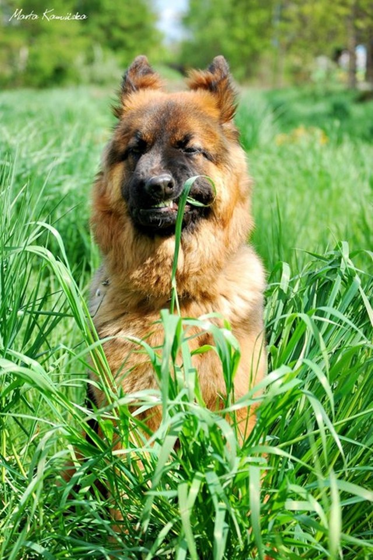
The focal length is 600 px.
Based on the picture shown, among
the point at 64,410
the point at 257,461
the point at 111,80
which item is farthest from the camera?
the point at 111,80

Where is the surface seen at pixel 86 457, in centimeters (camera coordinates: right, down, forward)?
(-34, 61, 206)

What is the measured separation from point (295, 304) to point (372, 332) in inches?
14.7

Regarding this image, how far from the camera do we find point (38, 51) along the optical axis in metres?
43.5

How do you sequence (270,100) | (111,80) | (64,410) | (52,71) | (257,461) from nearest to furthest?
(257,461), (64,410), (270,100), (111,80), (52,71)

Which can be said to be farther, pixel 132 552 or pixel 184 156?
pixel 184 156

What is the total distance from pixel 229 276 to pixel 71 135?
3362 mm

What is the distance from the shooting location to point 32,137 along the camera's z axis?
5.02 m

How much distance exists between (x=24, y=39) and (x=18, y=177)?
146 feet

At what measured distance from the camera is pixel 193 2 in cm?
7562

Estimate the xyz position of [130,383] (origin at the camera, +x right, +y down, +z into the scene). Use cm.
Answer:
(-23, 43, 249)

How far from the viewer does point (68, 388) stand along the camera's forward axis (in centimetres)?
313

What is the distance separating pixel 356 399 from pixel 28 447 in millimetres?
1307

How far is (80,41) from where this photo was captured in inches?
1802

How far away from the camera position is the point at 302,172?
21.2 ft

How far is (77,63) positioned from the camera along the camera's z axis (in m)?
39.9

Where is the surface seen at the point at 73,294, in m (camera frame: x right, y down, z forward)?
(-0.39, 0.05, 2.06)

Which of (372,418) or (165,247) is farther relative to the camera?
(165,247)

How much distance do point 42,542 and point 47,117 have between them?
302 inches

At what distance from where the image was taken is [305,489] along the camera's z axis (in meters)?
1.75

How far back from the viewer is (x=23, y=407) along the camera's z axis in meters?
2.82

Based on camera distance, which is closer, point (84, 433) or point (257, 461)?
point (257, 461)

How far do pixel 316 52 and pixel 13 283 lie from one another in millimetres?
36441
